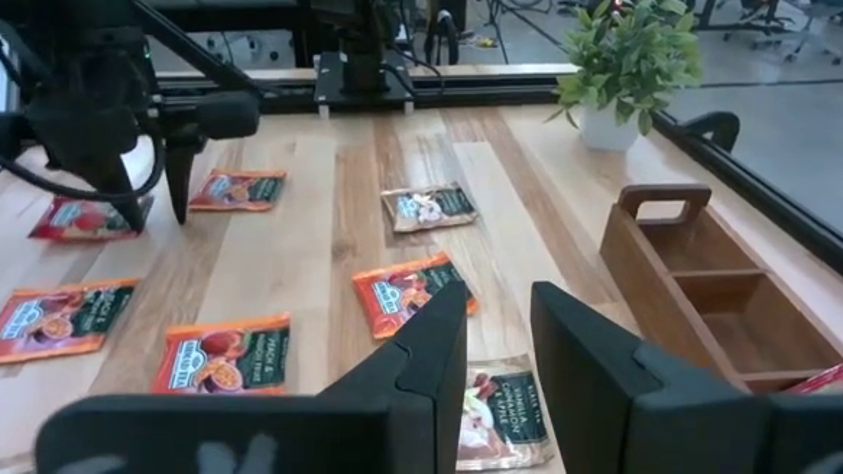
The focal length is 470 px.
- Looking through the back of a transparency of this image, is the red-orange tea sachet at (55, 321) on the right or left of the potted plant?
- Right
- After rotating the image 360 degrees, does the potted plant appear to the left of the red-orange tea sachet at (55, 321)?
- No
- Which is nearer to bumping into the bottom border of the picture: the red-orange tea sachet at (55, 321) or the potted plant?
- The red-orange tea sachet
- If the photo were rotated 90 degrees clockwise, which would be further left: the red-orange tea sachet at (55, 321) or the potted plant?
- The red-orange tea sachet
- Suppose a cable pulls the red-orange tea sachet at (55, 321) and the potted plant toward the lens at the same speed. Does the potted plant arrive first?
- No
